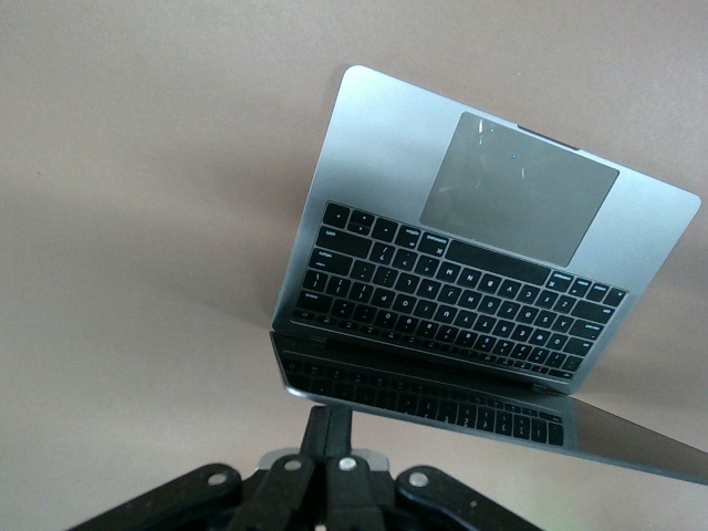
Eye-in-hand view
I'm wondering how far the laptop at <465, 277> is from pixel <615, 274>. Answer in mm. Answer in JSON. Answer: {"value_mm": 134}
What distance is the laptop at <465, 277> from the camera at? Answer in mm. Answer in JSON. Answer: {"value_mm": 345}
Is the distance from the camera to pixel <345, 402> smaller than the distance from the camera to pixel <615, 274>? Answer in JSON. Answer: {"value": true}
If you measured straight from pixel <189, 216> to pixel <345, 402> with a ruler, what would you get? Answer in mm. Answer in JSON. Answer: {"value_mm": 182}
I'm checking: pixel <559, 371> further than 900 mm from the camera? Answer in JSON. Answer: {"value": false}
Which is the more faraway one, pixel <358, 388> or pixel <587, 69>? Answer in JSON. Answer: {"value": "pixel <587, 69>"}
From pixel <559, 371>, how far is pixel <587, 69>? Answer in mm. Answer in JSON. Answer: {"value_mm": 259}
